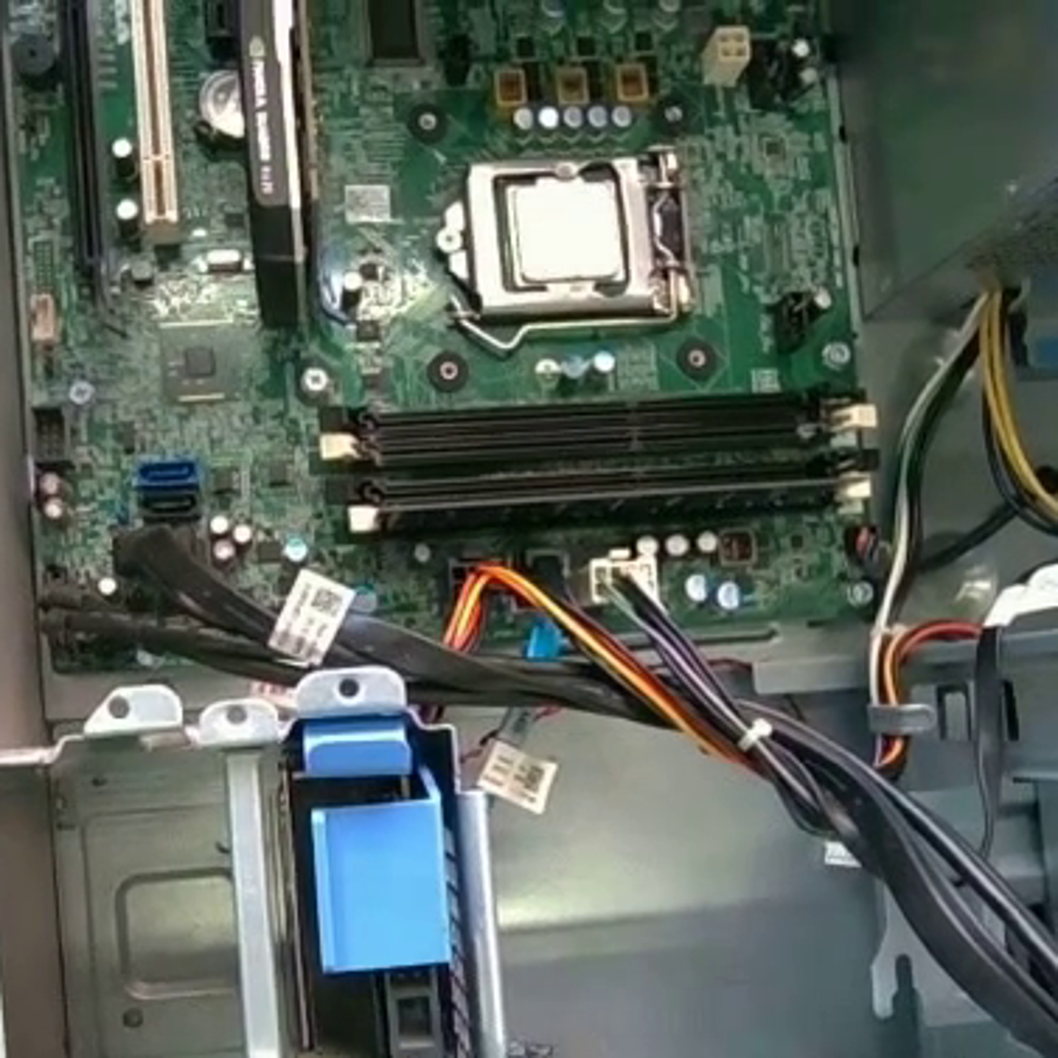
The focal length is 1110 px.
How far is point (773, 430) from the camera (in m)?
0.324
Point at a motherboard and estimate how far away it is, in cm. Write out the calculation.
Position in the image: (411, 293)
Opposite edges: (26, 318), (851, 318)
Apparent size = 851 - 26 = 825 px
True size ~ 24.5 cm
Depth = focal length * true size / apparent size = 1110 * 24.5 / 825 = 33.0 cm
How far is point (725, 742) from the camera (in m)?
0.272
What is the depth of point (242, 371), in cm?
31.8
